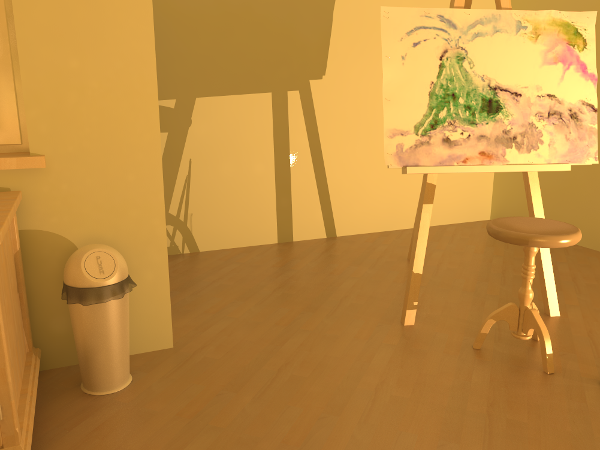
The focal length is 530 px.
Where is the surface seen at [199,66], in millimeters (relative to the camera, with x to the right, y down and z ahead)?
(-648, -1018, 3427)

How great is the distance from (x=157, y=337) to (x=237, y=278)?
3.12 ft

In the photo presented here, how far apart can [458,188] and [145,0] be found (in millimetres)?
3192

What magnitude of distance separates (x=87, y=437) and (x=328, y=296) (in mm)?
1469

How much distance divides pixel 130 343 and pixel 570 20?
8.10 ft

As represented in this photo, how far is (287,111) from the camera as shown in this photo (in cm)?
372

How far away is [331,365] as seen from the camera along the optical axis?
2122mm

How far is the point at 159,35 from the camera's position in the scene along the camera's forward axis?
3.29 metres

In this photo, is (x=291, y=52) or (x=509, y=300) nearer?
(x=509, y=300)

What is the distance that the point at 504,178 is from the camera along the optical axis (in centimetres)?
446

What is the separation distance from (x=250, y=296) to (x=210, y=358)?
699 millimetres

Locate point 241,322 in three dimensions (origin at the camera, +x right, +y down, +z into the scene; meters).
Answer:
(-0.28, 0.46, 2.54)

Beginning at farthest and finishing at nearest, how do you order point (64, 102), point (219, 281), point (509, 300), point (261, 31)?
point (261, 31) > point (219, 281) > point (509, 300) > point (64, 102)

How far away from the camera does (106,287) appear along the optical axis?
1.82 m

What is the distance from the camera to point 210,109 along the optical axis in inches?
138

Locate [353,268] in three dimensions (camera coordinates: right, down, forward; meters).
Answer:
(0.34, 0.27, 3.34)

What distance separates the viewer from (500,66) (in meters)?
2.46

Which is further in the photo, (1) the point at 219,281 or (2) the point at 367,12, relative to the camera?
(2) the point at 367,12

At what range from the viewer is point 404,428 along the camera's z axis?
67.8 inches

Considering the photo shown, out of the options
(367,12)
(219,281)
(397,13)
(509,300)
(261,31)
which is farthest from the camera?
(367,12)

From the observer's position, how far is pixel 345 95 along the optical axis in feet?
12.7

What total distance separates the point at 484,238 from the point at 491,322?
6.35 ft

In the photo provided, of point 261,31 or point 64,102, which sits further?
point 261,31
